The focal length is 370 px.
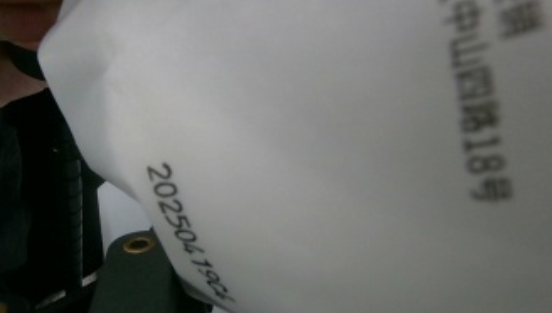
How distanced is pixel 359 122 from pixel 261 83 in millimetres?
14

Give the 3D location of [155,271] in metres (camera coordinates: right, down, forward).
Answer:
(-0.027, 0.026, 0.079)

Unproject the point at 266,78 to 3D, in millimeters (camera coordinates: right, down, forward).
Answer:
(-1, -11, 51)

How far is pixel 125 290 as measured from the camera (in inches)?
2.92

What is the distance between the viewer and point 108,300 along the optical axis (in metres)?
0.071

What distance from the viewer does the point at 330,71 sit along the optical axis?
48mm

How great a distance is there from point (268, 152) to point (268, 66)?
0.012 metres

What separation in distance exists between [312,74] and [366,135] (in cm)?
1.1

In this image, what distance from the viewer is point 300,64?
4.9cm

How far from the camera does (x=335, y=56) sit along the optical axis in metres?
0.047

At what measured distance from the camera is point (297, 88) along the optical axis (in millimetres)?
50

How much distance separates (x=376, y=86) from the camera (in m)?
0.047

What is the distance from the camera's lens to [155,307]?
0.070 m

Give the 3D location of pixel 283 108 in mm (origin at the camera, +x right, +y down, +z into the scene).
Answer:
(1, -7, 51)

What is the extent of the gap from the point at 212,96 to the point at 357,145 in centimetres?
2.2

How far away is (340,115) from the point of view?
0.049 metres

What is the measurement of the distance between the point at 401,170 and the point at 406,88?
0.011 meters

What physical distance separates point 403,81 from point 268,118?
18 mm
